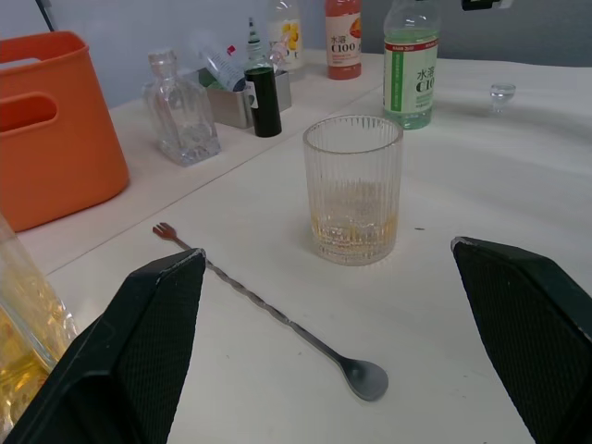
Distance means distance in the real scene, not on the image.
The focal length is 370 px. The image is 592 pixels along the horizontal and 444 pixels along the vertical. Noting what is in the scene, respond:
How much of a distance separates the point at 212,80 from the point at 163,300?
1.933 ft

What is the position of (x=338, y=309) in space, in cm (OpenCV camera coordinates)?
(2.9, 5.9, 24.4)

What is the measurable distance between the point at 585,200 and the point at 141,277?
0.361 metres

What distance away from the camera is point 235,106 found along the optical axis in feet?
1.643

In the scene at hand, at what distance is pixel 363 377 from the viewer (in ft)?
0.656

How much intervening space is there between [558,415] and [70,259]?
0.360m

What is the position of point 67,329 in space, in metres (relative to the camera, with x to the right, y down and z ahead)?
(-0.160, 0.076, 0.252)

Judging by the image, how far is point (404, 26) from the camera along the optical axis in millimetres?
394

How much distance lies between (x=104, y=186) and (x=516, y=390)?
40.6 centimetres

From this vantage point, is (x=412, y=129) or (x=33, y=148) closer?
(x=33, y=148)

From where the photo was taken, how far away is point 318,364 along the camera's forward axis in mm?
211

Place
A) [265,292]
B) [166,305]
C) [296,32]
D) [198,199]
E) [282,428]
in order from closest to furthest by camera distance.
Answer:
1. [166,305]
2. [282,428]
3. [265,292]
4. [198,199]
5. [296,32]

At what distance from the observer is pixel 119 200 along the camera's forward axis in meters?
0.401

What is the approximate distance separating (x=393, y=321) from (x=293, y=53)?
552mm

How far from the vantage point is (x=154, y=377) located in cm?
6.7

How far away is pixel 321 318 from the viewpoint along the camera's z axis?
239 mm

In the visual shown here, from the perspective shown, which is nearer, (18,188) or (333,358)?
(333,358)

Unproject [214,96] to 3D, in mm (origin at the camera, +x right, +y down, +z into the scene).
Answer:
(-117, -179, 523)

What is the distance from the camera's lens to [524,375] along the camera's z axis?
7.1 centimetres

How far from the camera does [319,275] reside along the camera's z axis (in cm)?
27.3

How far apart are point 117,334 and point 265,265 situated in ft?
0.748

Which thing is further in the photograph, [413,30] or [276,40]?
[276,40]

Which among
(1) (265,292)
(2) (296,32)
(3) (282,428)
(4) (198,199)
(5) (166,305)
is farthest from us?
(2) (296,32)
